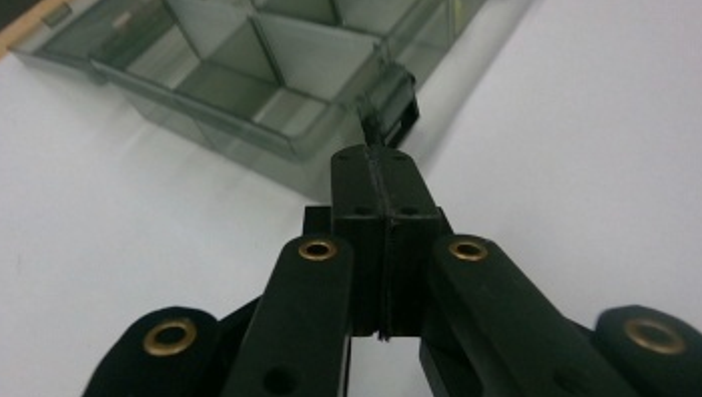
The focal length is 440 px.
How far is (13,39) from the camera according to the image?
357mm

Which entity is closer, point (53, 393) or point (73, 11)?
point (53, 393)

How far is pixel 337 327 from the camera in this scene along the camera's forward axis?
59mm

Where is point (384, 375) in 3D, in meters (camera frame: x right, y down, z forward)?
(0.010, 0.052, 0.128)

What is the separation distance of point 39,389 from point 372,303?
138mm

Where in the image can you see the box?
(245,71)

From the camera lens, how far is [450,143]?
17.2cm

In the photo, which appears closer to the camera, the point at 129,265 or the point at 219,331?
the point at 219,331

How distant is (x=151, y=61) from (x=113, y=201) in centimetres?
7.8

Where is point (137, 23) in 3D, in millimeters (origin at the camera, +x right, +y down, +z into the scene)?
(-102, -84, 204)

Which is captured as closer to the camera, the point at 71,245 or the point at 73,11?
the point at 71,245

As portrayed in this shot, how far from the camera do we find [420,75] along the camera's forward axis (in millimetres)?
184

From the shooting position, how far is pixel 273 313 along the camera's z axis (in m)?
0.061

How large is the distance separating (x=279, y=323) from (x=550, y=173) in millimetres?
127

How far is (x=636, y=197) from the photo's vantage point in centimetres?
14.3

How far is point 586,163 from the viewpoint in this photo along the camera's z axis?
0.154 m

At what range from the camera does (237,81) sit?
7.37 inches

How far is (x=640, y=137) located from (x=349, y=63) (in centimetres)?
10.7
